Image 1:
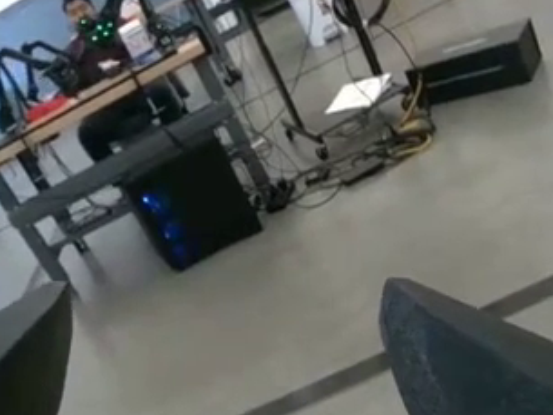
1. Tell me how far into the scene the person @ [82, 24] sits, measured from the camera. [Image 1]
Roughly 2.56 m.
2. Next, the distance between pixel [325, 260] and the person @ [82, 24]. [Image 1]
Straight line: 1.50 m.
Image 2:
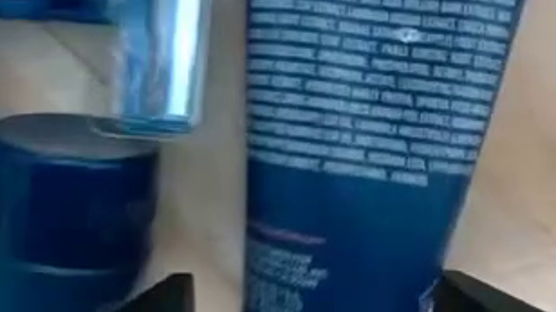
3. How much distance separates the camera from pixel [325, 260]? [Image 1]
Around 2.22 m.
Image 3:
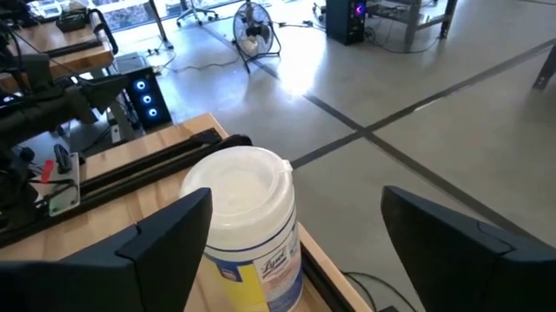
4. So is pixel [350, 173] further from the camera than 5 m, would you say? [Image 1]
no
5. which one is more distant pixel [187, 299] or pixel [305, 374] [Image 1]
That's pixel [187, 299].
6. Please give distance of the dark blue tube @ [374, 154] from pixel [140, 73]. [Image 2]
Approximately 0.04 m.
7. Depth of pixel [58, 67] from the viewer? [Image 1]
Roughly 2.60 m from the viewpoint.
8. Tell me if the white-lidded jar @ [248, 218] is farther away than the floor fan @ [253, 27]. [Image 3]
no
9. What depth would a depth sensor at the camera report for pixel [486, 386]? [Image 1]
Roughly 0.08 m from the viewpoint.
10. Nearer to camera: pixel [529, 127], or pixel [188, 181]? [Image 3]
Pixel [188, 181] is the nearer one.
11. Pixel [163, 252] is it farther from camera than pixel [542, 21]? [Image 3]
no
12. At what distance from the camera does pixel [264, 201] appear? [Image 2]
It's 0.09 m away.
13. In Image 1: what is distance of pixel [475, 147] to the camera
The camera is 2.49 m from pixel [475, 147].
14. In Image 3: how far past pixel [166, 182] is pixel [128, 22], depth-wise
Just about 3.60 m.
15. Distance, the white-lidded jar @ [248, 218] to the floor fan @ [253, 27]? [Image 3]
They're about 3.14 m apart.
